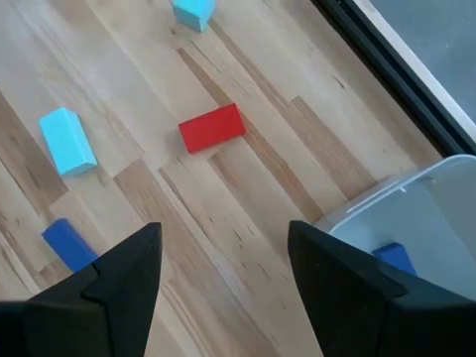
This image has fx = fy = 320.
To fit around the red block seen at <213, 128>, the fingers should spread 3.1 cm.
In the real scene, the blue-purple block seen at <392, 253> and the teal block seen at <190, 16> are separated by 29.9 cm, point to point.
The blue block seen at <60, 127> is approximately 3.6 cm in width.
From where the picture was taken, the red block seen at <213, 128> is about 31.8 cm away.
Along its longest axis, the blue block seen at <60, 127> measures 6.5 cm.
